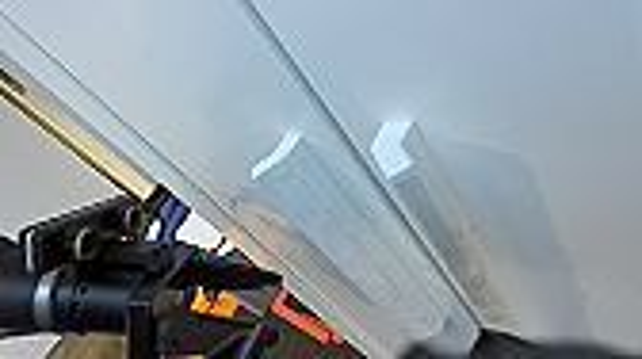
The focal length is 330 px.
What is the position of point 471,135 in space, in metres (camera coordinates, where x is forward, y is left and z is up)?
(0.119, -0.057, 0.017)

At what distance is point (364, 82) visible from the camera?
0.126 metres

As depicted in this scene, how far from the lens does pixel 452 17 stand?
0.098 m

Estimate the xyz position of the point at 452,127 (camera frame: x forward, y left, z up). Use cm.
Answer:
(12.0, -5.1, 2.0)

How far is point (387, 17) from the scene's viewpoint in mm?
107

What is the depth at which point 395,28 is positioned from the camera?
0.106 meters

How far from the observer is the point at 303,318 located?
4.616 ft

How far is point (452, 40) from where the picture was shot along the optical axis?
99 mm

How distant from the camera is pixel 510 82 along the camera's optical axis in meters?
0.097

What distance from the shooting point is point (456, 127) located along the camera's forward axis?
0.120 m

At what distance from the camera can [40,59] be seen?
325 millimetres
